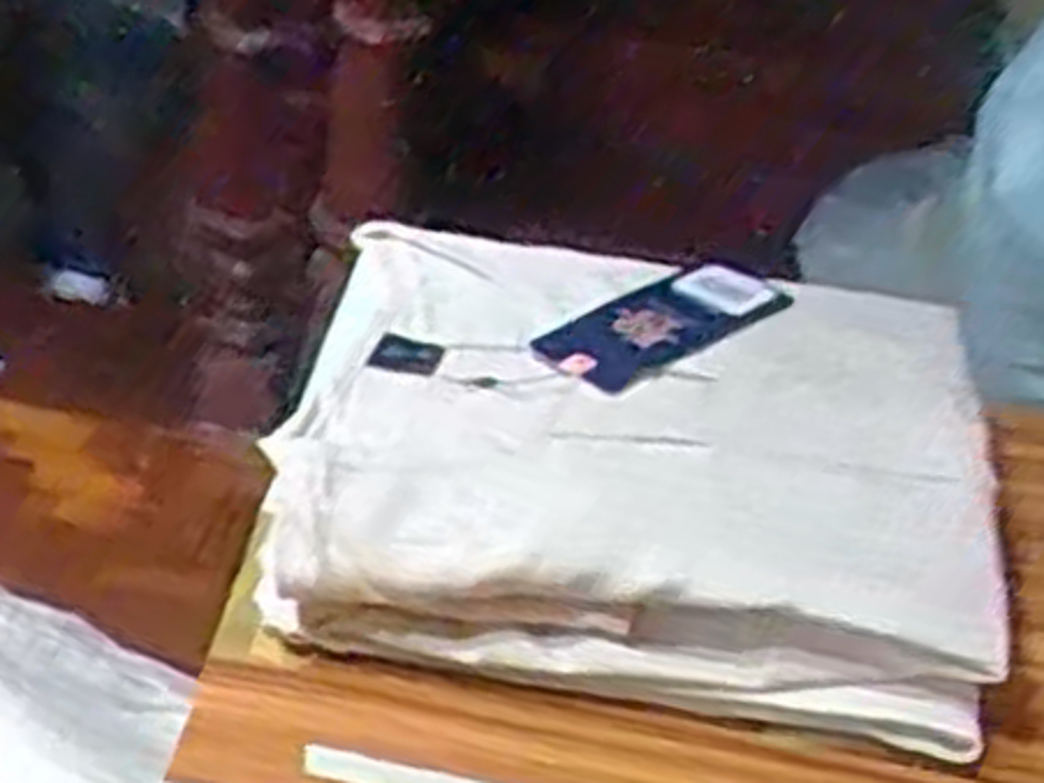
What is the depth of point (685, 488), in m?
0.60
